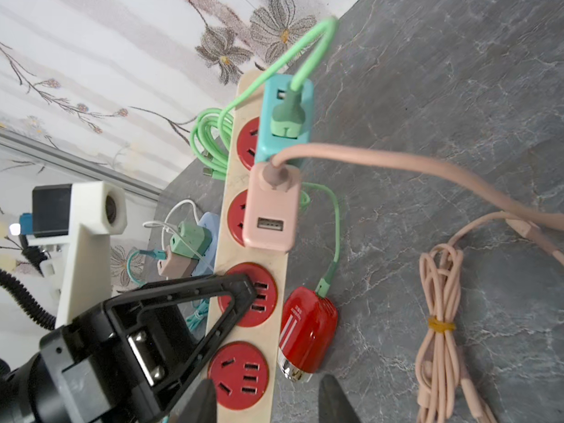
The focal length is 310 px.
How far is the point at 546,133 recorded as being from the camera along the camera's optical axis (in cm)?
20.1

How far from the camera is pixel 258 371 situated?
0.166m

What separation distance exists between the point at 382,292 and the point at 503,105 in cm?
14.9

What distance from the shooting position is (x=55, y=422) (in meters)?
0.150

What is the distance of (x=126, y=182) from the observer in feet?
2.717

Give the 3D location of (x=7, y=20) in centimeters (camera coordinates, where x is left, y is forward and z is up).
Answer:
(44.1, 47.0, 28.4)

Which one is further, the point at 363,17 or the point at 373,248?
the point at 363,17

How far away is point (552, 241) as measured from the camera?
0.597 feet

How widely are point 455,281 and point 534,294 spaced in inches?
1.49

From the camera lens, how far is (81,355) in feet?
0.469

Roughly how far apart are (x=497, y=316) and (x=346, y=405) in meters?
0.157

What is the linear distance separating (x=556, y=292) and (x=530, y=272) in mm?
14

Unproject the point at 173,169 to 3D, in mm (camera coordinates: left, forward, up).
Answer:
(288, 795, 103)

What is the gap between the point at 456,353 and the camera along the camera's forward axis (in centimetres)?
19.0

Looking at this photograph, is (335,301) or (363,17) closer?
(335,301)

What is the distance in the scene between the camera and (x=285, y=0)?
437mm

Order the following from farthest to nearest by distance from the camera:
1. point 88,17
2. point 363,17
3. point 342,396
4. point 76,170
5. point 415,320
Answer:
1. point 76,170
2. point 88,17
3. point 363,17
4. point 415,320
5. point 342,396

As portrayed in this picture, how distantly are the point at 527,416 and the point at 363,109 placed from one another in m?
0.263

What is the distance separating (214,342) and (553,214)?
0.657 ft

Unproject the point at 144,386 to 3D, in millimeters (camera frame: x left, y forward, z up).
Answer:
(69, 146, -82)

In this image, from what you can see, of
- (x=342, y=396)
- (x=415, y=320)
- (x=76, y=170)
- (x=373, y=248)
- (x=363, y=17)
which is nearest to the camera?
(x=342, y=396)

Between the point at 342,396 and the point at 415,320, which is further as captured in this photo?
the point at 415,320

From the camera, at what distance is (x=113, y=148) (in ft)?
2.395
